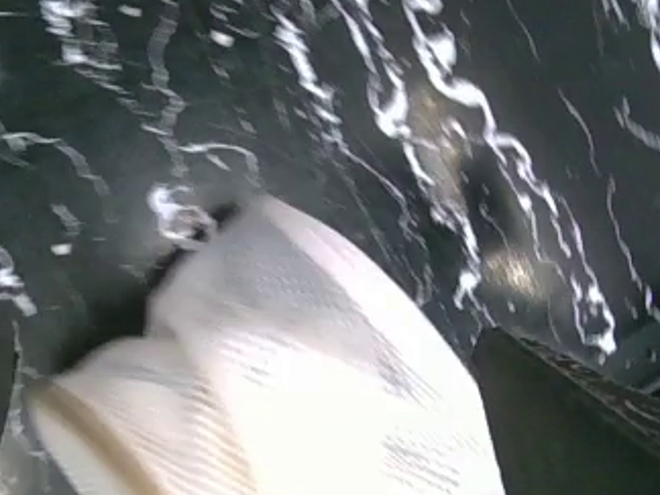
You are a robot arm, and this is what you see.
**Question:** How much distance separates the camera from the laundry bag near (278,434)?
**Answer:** Somewhere near 28.6 centimeters.

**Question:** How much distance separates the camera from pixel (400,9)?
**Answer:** Somewhere near 44.1 centimeters.

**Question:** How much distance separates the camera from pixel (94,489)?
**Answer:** Somewhere near 29.5 centimeters.

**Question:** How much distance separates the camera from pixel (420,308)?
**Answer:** Somewhere near 44.4 centimeters.

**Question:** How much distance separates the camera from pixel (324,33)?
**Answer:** Somewhere near 42.8 centimeters.

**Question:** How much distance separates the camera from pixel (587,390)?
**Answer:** Somewhere near 11.1 centimeters.

